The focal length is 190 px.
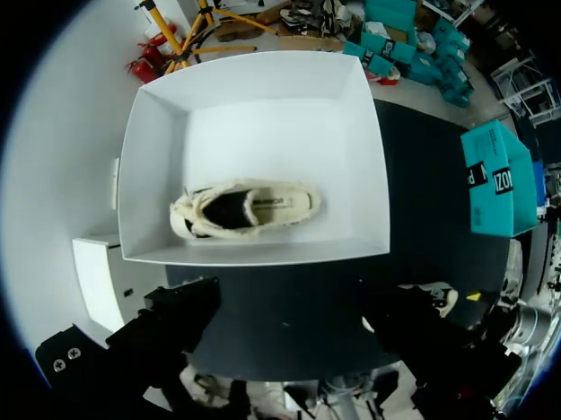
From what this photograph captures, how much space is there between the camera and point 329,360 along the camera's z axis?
13.11 inches

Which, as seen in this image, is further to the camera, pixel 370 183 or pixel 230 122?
pixel 230 122

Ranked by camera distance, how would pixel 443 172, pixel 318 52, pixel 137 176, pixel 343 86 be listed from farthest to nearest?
pixel 443 172 → pixel 343 86 → pixel 137 176 → pixel 318 52

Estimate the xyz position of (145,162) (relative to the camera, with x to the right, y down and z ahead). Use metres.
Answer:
(-0.240, -0.085, 0.268)

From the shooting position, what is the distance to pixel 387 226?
0.654ft

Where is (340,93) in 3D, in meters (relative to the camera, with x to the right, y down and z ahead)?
(0.118, -0.234, 0.316)

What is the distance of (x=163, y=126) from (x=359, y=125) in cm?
36.9

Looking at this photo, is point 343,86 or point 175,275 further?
point 175,275

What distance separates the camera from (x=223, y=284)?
34.3cm

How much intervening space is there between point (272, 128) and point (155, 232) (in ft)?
0.973

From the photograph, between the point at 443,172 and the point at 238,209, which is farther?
the point at 443,172

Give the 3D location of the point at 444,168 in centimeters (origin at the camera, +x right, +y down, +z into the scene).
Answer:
(40.9, -10.8, 33.3)

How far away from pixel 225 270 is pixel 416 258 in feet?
1.332

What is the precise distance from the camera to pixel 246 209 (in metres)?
0.257

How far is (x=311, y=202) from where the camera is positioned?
311 millimetres

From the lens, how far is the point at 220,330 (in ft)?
1.122

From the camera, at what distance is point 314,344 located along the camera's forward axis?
0.335 meters

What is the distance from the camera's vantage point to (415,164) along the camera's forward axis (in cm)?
33.7

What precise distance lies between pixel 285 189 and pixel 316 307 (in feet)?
0.774

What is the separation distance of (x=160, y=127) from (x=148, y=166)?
8.8cm

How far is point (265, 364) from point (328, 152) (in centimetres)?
49.3

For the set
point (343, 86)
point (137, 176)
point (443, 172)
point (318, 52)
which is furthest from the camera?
point (443, 172)

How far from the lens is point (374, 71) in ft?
3.097
